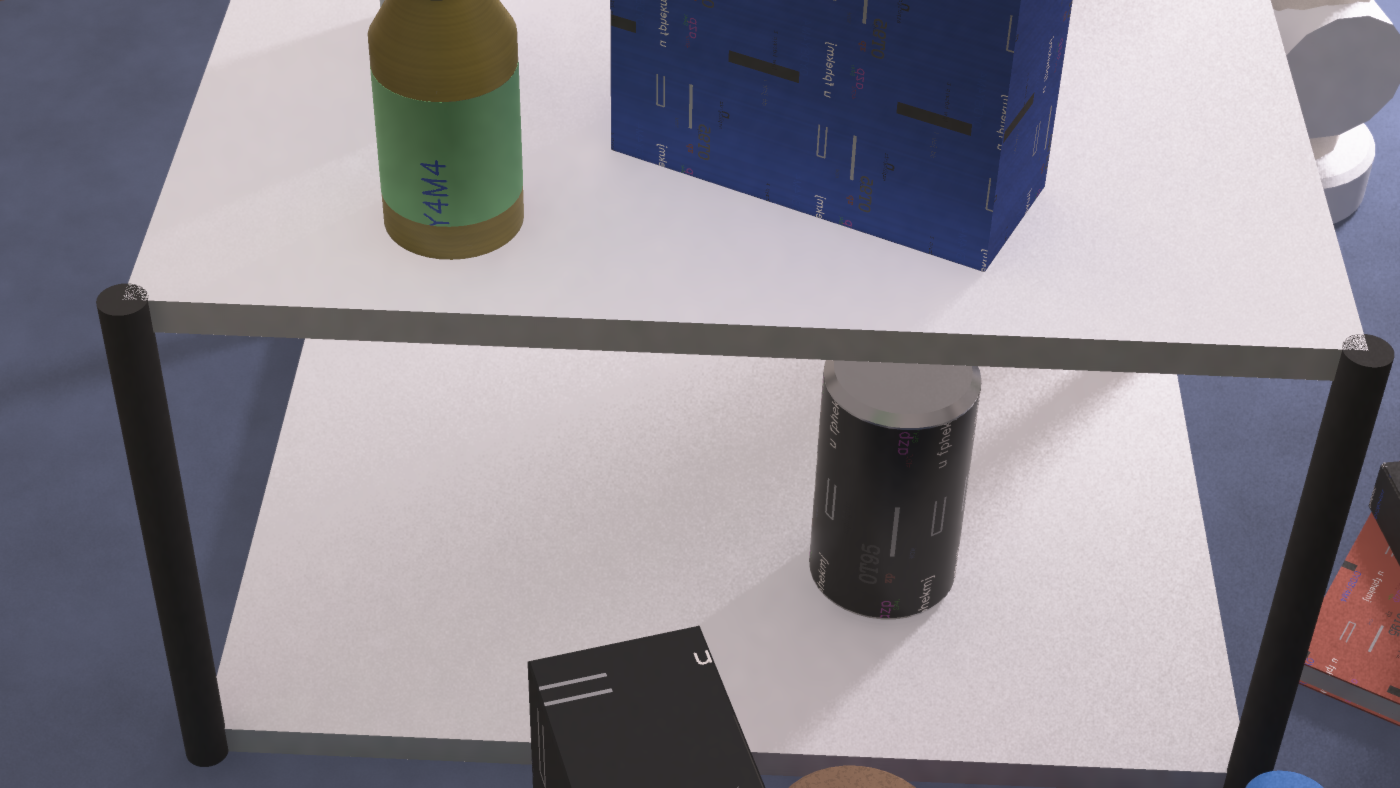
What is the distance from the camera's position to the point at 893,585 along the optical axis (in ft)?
3.25

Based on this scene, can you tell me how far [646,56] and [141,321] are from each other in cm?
20.6

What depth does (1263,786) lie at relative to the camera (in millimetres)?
884

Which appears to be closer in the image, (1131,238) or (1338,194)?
(1131,238)

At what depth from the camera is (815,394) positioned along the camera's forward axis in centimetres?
112.2

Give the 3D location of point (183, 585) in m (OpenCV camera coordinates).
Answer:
(-0.201, 0.075, 0.888)

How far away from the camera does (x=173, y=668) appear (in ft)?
3.02

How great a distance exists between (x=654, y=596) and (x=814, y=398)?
155 mm

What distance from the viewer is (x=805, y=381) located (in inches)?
44.46

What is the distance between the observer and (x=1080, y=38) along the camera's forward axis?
943 mm

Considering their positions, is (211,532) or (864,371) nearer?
(864,371)

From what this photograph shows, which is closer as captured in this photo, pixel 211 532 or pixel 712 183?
pixel 712 183

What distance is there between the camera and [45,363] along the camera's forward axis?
115.0 cm

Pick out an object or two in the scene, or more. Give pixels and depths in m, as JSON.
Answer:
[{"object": "can", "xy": [891, 483], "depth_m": 0.950}]

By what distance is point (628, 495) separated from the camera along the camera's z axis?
106.6 centimetres

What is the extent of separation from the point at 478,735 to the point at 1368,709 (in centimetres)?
38.6

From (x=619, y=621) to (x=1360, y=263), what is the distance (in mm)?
485

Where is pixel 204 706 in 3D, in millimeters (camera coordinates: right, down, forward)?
(-203, 128, 935)
